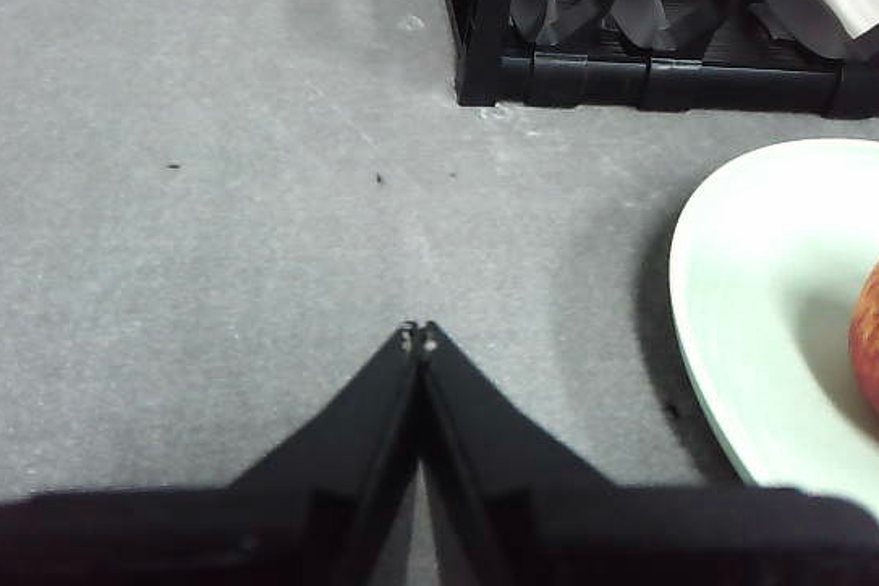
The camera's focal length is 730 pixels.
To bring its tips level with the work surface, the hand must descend 82 millimeters.
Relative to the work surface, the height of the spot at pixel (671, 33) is 29 millimeters.
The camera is 189 millimeters above the work surface.
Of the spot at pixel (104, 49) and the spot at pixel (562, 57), the spot at pixel (104, 49) is lower.
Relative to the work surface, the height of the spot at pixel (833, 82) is 17 millimeters.
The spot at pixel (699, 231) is 23 millimeters above the work surface.
